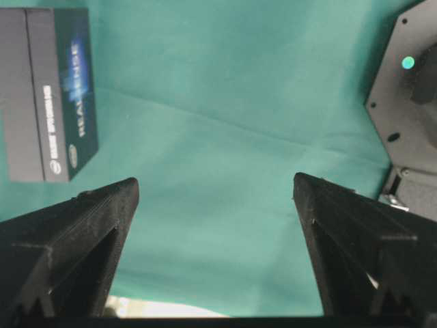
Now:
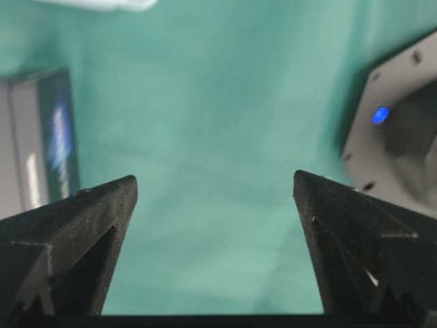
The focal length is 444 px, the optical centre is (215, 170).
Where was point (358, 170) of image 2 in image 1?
[382, 120]
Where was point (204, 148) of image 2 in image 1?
[223, 94]
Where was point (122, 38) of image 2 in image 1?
out of view
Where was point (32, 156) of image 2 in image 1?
[48, 86]
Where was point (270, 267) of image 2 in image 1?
[286, 221]
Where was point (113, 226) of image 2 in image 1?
on the gripper
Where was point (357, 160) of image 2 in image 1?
[382, 110]
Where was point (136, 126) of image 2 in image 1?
[154, 68]
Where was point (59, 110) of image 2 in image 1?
[77, 44]
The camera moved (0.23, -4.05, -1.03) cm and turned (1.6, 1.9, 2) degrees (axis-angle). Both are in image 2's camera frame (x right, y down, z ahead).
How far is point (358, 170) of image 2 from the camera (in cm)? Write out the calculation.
In image 1: (382, 120)
Lens distortion: small
With the camera's turn undone = (382, 120) rotated by (-1.6, -1.9, -2) degrees = (363, 128)
Parallax in y = 128 − 170 = -42 px
Pixels from centre = 128 − 170 = -42 px
Depth = (focal length × move down − pixels from centre × move ahead) ÷ parallax = (444 × (-4.05) − (-42) × (-1.03)) ÷ (-42) = (-1798.2 − 43.26) ÷ (-42) = -1841.46 ÷ (-42) = 43.8 cm
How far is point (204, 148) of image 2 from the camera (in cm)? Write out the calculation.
In image 1: (223, 94)
Lens distortion: small
With the camera's turn undone = (223, 94) rotated by (-1.6, -1.9, -2) degrees = (206, 107)
Parallax in y = 107 − 148 = -41 px
Pixels from centre = 107 − 170 = -63 px
Depth = (focal length × move down − pixels from centre × move ahead) ÷ parallax = (444 × (-4.05) − (-63) × (-1.03)) ÷ (-41) = (-1798.2 − 64.89) ÷ (-41) = -1863.09 ÷ (-41) = 45.4 cm
